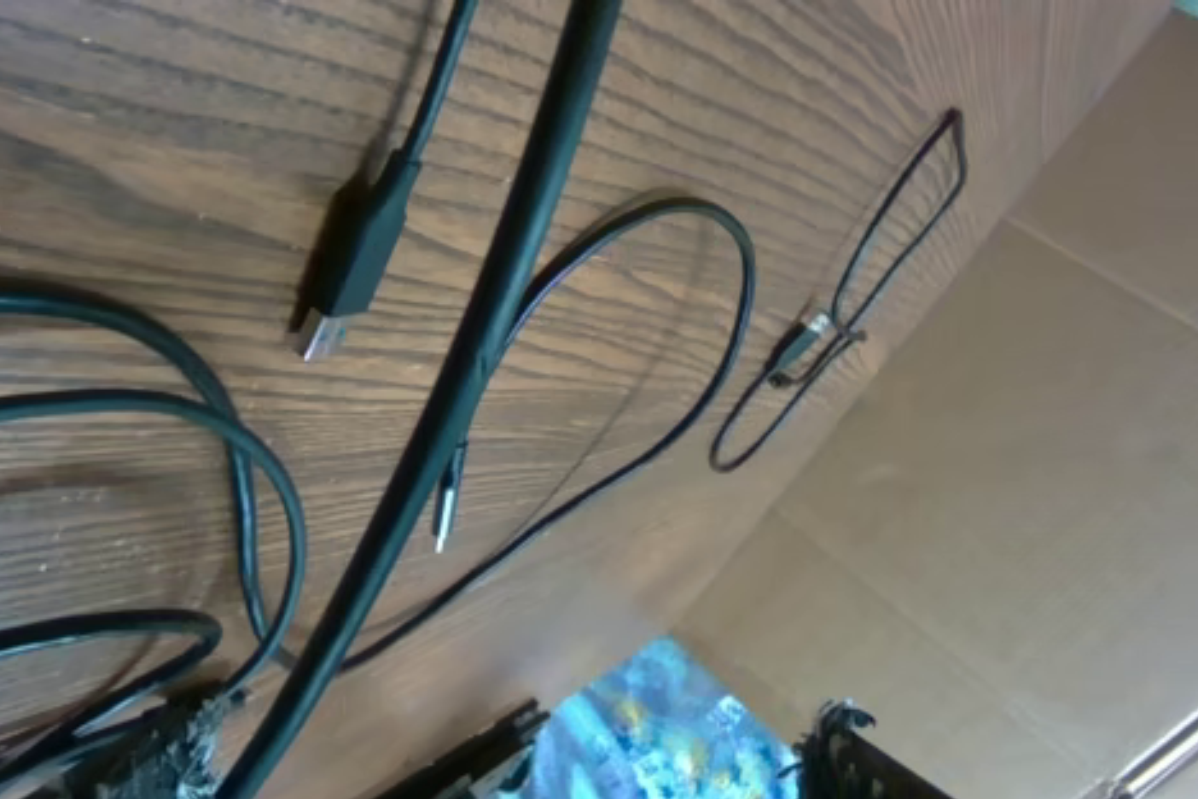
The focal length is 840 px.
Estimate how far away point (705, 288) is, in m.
0.355
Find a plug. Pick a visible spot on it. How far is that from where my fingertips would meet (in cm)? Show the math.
Where the fingertips would meet: pixel (503, 757), depth ≈ 9.5 cm
Plug: pixel (359, 239), depth ≈ 17.2 cm
Forward = object depth - fingertip depth = 17.2 - 9.5 = 7.7 cm
Right of the fingertips ≈ -3.1 cm
Down from the fingertips ≈ -8.0 cm
Straight-line distance = sqrt(forward^2 + right^2 + down^2) = sqrt(7.7^2 + (-3.1)^2 + (-8.0)^2) = 11.5 cm
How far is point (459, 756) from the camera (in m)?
0.589
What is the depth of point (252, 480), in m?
0.208
